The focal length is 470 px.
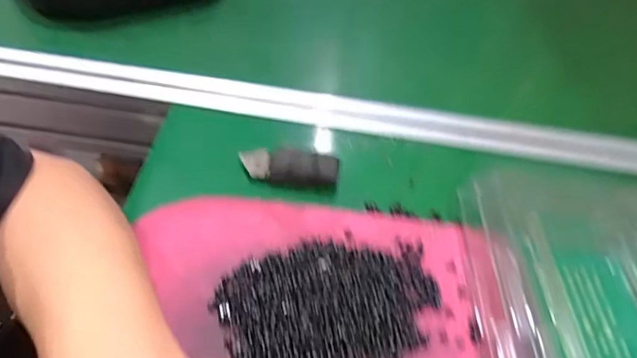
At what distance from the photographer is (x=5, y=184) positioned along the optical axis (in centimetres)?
25.8

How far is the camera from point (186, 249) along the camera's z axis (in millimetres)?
296

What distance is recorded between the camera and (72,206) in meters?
0.266

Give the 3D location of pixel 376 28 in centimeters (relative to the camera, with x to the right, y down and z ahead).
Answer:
(15.2, -40.0, 126.3)

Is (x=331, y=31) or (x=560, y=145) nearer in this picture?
(x=560, y=145)

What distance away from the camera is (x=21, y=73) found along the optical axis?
407 mm

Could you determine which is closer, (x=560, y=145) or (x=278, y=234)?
(x=278, y=234)

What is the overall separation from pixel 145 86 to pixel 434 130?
26.2cm

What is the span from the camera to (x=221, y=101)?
0.423 meters

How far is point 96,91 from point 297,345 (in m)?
0.288

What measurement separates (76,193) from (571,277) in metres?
0.300

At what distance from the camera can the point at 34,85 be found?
404 millimetres

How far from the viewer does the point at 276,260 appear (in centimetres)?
29.4

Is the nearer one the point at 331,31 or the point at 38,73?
the point at 38,73

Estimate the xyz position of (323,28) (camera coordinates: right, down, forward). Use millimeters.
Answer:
(13, -418, 1305)

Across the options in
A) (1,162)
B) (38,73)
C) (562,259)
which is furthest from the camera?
(38,73)

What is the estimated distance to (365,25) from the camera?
1249 mm

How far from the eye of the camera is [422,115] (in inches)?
17.33

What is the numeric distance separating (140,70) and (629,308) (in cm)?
40.8

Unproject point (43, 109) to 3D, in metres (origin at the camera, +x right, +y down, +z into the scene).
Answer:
(-0.257, -0.065, 0.429)

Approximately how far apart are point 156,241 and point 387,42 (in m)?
1.128

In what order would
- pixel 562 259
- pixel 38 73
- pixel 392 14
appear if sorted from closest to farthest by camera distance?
1. pixel 562 259
2. pixel 38 73
3. pixel 392 14

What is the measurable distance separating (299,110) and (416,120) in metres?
0.107
